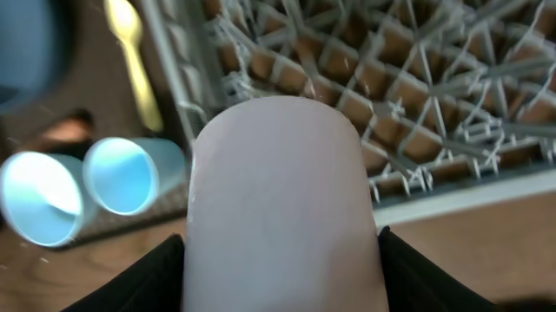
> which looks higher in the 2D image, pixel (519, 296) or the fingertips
In the 2D image, the fingertips appear higher than pixel (519, 296).
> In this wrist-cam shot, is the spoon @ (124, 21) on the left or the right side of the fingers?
Should be left.
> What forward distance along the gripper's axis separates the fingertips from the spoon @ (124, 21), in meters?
That'd be 0.291 meters.
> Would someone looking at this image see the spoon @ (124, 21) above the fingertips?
Yes.
